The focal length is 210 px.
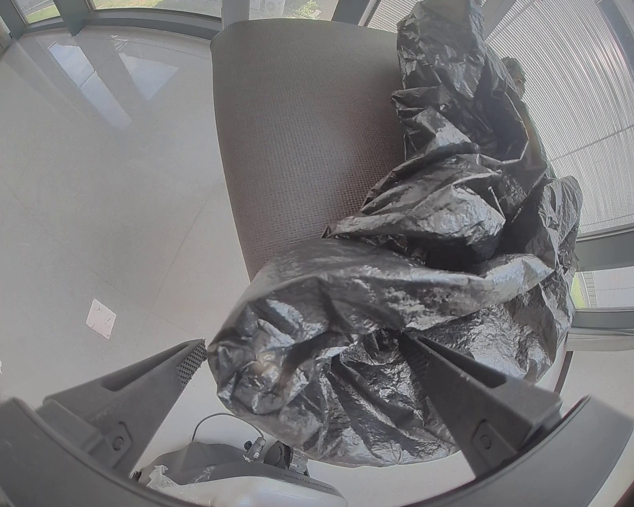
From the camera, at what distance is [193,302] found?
466 millimetres

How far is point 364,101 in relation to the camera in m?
0.124

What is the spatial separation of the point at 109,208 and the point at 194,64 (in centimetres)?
57.2

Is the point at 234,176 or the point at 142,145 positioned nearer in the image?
the point at 234,176

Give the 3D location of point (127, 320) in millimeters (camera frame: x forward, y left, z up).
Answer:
(408, 488, -190)

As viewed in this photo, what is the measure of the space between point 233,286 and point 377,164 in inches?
18.52

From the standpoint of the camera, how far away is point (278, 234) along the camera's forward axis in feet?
0.356

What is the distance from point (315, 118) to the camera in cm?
11.4

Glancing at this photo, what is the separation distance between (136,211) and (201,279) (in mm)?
264

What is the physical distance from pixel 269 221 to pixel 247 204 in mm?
16

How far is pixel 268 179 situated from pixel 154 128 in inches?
25.57

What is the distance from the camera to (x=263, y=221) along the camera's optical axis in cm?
10.9

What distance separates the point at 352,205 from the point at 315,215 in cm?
2.2

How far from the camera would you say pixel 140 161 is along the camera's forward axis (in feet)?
1.417

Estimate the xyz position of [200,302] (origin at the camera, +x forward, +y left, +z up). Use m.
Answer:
(0.471, 0.287, -0.127)

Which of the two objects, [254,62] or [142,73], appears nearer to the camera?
[254,62]

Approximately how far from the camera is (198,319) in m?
0.467

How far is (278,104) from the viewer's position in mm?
111

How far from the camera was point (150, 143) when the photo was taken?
44.0cm

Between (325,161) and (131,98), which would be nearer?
(325,161)

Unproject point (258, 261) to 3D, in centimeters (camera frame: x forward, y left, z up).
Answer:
(11.2, 3.2, -0.5)
